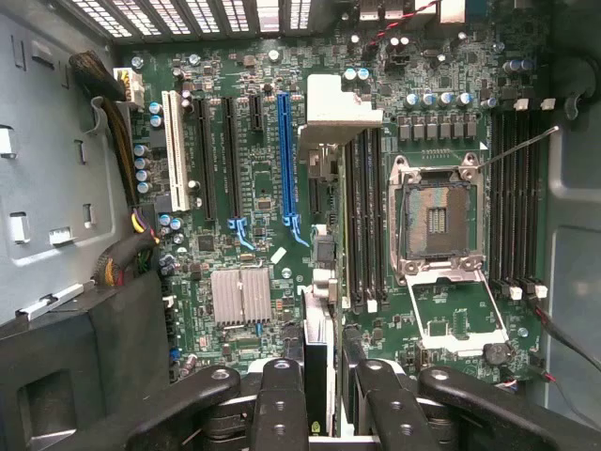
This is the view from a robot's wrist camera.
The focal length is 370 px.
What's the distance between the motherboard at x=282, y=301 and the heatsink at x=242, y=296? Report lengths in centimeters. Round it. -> 3 cm.
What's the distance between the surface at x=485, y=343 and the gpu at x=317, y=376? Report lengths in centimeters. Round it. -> 18 cm.
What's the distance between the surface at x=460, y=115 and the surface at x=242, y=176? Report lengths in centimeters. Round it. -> 18 cm.
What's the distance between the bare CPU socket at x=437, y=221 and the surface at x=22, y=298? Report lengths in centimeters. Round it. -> 27 cm.
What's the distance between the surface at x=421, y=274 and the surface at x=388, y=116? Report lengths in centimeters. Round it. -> 13 cm.
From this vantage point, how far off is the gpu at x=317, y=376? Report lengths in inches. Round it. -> 5 in.
